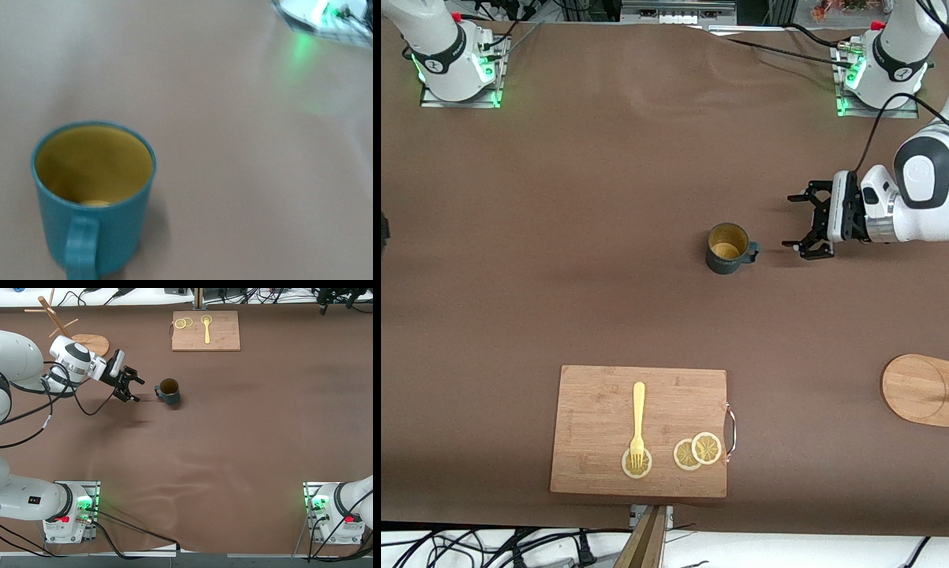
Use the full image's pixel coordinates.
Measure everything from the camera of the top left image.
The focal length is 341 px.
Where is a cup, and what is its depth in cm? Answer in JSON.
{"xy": [92, 196], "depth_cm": 29.8}
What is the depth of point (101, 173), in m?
0.282
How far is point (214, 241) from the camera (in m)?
0.315
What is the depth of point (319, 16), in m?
0.796
